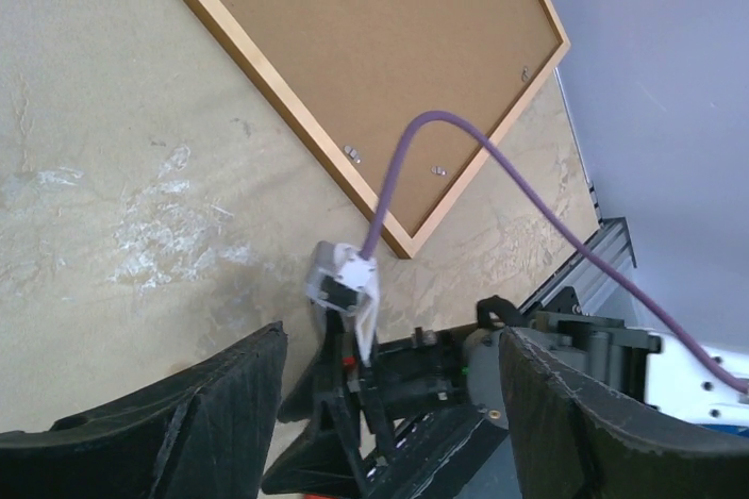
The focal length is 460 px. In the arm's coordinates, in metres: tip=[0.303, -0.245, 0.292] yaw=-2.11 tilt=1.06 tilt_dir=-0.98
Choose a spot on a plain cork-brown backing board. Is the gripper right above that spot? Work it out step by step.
Plain cork-brown backing board: at (352, 63)
Where the gripper would land: (195, 307)
Error right in the picture ≈ 0.134 m
Error up in the picture ≈ 0.240 m
Picture right, in the arm's axes = (cos(yaw), sin(yaw)) = (cos(-2.11), sin(-2.11)) = (-0.513, -0.858)
Picture up, in the arm's axes = (-sin(yaw), cos(yaw)) = (0.858, -0.513)
Move = error right × picture right + error up × picture up = 0.134 × (-0.513, -0.858) + 0.240 × (0.858, -0.513) = (0.137, -0.238) m
Target = tip + move = (0.303, -0.245) + (0.137, -0.238) = (0.440, -0.483) m
Length of the move = √(0.137² + (-0.238)²) = 0.275 m
Lined up (within 0.02 m)? 0.275 ≥ 0.02, so no
